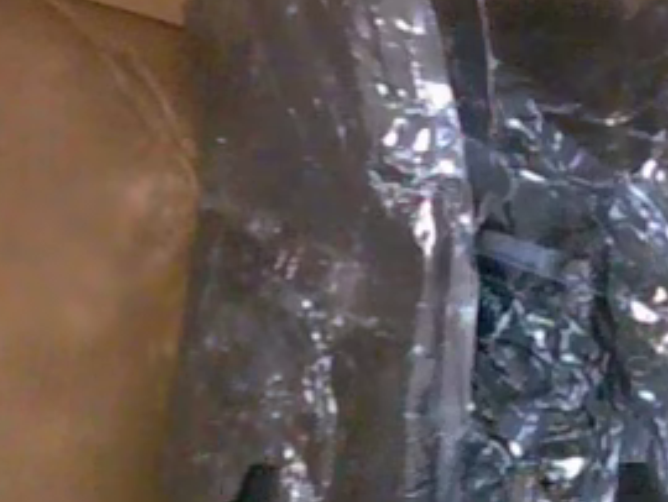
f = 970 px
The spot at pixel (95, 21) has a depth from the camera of 10.6 inches.
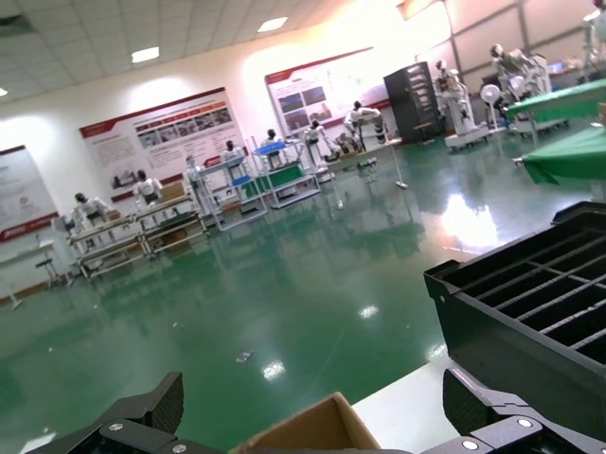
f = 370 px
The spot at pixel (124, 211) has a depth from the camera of 260.0 inches.
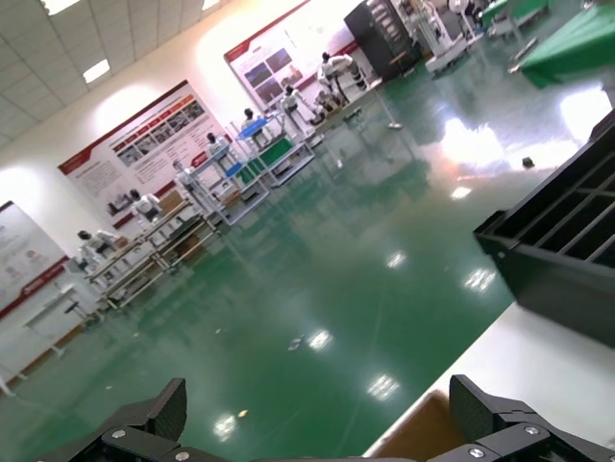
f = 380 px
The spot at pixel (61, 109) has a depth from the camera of 243.3 inches.
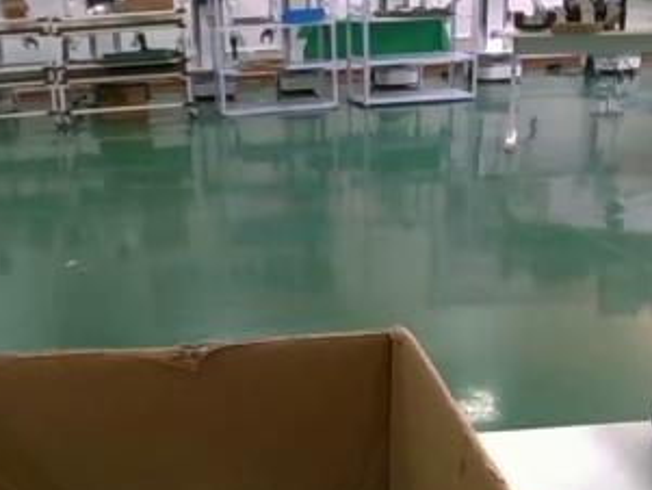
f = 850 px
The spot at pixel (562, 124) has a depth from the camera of 223.1 inches.
